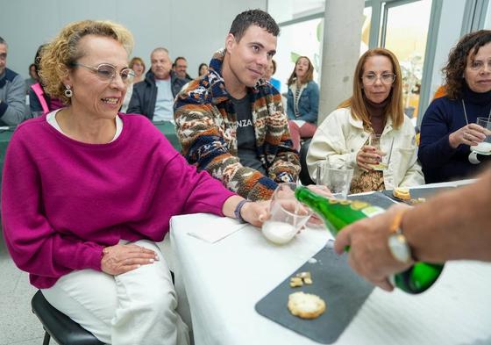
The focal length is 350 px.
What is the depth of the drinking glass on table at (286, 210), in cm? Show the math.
Opposite edges: (298, 185), (277, 244)
Physical span ≈ 18.5 cm
Span in the image = sqrt((298 - 277)^2 + (244 - 185)^2) = 63 px
Depth = focal length * physical span / span in the image = 350 * 18.5 / 63 = 102.8 cm
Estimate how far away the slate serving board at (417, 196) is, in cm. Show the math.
Opposite edges: (383, 194), (453, 188)
Physical span ≈ 30.3 cm
Span in the image = sqrt((453 - 383)^2 + (194 - 188)^2) = 70 px
Depth = focal length * physical span / span in the image = 350 * 30.3 / 70 = 151.5 cm
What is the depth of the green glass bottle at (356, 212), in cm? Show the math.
Opposite edges: (300, 186), (427, 290)
Physical span ≈ 33.9 cm
Span in the image = sqrt((427 - 300)^2 + (290 - 186)^2) = 164 px
Depth = focal length * physical span / span in the image = 350 * 33.9 / 164 = 72.3 cm
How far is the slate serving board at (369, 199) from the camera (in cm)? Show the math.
Opposite edges: (350, 194), (392, 205)
Physical span ≈ 17.4 cm
Span in the image = sqrt((392 - 350)^2 + (205 - 194)^2) = 43 px
Depth = focal length * physical span / span in the image = 350 * 17.4 / 43 = 141.6 cm
